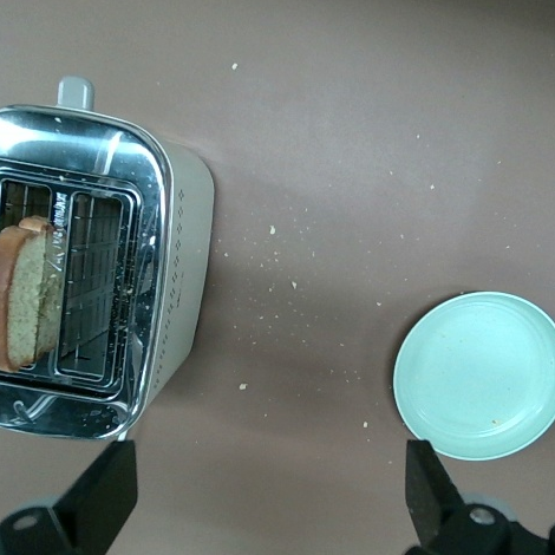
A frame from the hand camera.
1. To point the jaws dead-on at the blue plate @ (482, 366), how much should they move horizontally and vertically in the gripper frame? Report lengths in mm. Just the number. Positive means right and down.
(218, 73)
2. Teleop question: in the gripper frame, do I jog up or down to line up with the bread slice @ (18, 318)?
up
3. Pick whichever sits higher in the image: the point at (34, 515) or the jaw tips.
The jaw tips.
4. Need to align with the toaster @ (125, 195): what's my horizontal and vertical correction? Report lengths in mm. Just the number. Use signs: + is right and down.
(-115, -106)
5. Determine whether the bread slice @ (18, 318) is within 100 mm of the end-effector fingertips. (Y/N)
N.
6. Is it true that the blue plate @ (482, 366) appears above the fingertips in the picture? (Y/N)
Y.
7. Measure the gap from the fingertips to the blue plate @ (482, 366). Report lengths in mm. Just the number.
424
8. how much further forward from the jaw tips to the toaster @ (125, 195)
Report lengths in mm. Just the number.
169
